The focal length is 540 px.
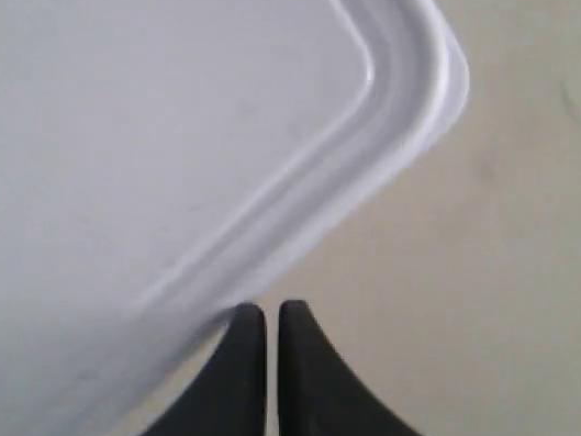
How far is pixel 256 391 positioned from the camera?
86 millimetres

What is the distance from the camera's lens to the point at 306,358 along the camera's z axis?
92 millimetres

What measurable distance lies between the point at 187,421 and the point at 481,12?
6.00 inches

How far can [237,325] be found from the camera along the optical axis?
0.103 m

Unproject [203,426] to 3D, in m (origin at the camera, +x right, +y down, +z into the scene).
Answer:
(-0.011, 0.027, 0.072)

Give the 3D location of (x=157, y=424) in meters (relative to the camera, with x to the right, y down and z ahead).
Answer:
(-0.018, 0.027, 0.073)

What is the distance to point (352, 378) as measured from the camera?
0.286 feet

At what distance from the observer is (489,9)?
0.559 ft

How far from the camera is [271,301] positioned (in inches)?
7.05

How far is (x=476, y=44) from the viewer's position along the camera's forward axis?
0.562ft

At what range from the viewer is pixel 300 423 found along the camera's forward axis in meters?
0.076

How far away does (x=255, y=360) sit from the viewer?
0.092 metres

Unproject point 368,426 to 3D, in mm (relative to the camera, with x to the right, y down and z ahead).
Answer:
(10, 28, 74)

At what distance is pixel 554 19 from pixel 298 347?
0.136 metres
